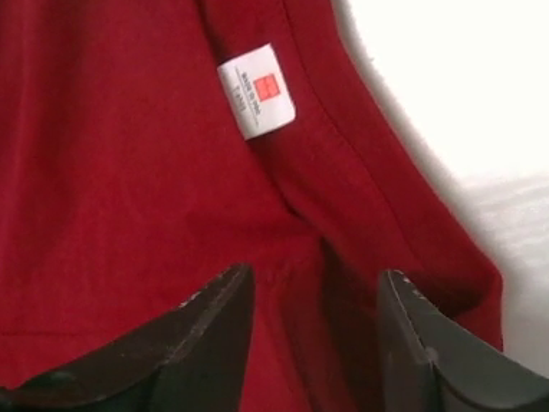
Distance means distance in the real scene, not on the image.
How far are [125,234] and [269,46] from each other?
0.09 metres

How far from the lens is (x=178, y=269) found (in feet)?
0.69

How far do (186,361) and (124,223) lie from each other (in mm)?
134

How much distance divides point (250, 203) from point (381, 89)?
55 millimetres

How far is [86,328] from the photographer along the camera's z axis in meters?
0.24

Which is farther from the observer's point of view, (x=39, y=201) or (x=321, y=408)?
(x=39, y=201)

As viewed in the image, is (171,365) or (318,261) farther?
(318,261)

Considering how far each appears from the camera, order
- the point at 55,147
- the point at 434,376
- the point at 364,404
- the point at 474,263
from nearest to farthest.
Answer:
the point at 434,376
the point at 474,263
the point at 364,404
the point at 55,147

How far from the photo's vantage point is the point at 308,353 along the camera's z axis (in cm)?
17.9

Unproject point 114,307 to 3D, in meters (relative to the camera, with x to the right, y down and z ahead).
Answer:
(-0.063, 0.041, 0.230)

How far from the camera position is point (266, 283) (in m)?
0.19

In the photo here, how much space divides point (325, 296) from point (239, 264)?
40 millimetres

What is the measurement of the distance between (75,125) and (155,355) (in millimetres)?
152

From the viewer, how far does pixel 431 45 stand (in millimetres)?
150

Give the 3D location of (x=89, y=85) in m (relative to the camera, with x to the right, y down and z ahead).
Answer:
(-0.068, -0.044, 0.217)

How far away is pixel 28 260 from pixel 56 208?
31mm

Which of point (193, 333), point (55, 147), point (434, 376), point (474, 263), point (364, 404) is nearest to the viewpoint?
point (434, 376)

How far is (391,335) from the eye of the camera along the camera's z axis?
0.10 metres

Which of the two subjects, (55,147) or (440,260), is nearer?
(440,260)

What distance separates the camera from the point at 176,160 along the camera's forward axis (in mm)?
196

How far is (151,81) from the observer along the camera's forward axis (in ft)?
0.66

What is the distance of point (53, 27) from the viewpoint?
8.52 inches

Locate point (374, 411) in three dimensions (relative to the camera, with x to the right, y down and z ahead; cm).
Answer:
(3.1, 6.5, 17.3)
